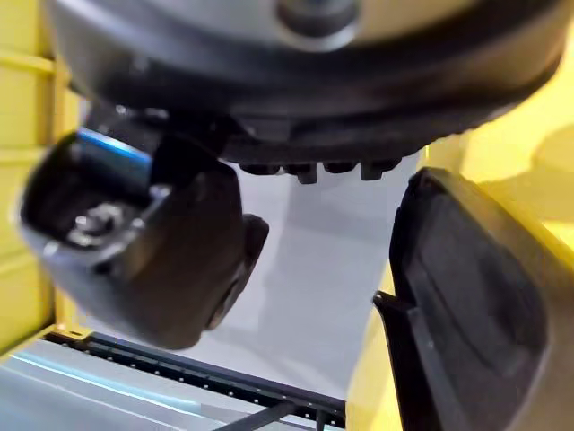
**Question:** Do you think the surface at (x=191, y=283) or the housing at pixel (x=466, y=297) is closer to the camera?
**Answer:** surface at (x=191, y=283)

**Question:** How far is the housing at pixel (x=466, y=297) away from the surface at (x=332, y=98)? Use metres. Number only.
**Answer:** 0.111

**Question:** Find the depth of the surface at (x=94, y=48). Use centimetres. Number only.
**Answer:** 4.3

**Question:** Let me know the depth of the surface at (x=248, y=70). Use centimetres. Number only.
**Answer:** 4.4

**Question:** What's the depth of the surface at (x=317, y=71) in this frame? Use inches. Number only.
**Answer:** 1.8

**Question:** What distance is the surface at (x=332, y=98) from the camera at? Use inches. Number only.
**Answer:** 1.9

